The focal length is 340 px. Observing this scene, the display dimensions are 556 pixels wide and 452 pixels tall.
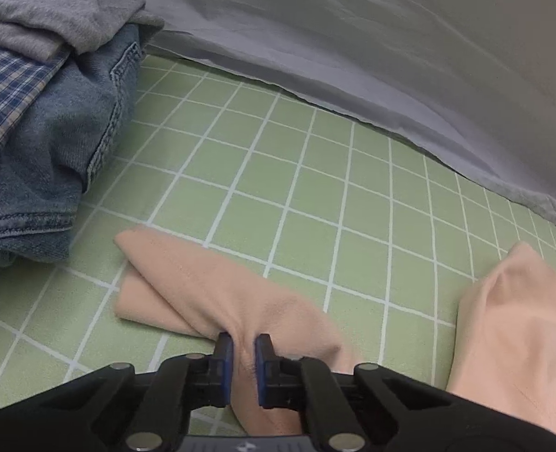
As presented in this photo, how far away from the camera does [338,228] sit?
0.743 feet

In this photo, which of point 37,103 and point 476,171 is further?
point 476,171

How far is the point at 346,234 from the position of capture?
225mm

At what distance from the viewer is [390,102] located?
30.9 centimetres

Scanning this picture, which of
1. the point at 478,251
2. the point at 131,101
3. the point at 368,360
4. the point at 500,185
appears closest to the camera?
the point at 368,360

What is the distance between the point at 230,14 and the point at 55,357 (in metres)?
0.332

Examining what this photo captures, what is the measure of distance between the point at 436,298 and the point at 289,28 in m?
0.271

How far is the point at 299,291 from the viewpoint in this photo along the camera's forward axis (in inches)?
7.51

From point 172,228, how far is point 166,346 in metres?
0.073

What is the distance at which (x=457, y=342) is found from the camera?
0.188 metres

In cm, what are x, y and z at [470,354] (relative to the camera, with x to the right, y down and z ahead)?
(11.6, 7.2, 17.2)

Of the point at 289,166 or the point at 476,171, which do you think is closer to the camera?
the point at 289,166

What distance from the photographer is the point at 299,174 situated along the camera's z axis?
25.0 cm

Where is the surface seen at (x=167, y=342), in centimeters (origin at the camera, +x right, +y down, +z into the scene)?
(-5.4, 5.7, 15.6)

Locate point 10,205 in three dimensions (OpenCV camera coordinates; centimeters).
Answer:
(-11.8, -1.3, 12.0)

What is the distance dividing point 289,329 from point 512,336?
0.168 m

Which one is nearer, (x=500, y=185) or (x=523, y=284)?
(x=523, y=284)

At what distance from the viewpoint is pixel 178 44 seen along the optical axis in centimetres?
31.2

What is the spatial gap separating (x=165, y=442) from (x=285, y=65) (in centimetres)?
32.3

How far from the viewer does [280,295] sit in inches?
6.62

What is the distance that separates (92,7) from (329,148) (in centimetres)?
20.9

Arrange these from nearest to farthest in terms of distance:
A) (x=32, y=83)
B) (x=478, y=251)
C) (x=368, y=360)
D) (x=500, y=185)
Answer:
(x=32, y=83), (x=368, y=360), (x=478, y=251), (x=500, y=185)

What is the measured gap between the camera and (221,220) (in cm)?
21.0
